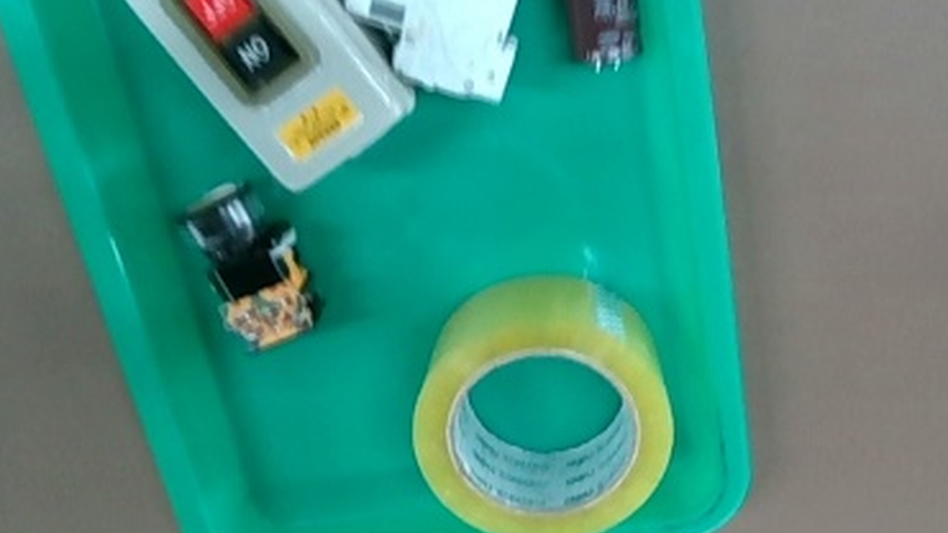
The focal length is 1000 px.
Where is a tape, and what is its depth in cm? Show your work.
Pixel: (521, 493)
Opposite edges: (416, 410), (670, 410)
Span in pixels = 670 − 416 = 254 px
Real span ≈ 10.7 cm
Depth = focal length × real span / span in pixels = 1000 × 10.7 / 254 = 42.1 cm
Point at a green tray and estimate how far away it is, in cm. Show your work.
Pixel: (588, 178)
Opposite edges: (80, 243), (716, 148)
Span in pixels = √((716 − 80)² + (243 − 148)²) = 643 px
Real span ≈ 26.1 cm
Depth = focal length × real span / span in pixels = 1000 × 26.1 / 643 = 40.6 cm
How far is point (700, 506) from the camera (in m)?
0.470
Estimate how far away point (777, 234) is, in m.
0.449
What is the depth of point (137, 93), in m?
0.407
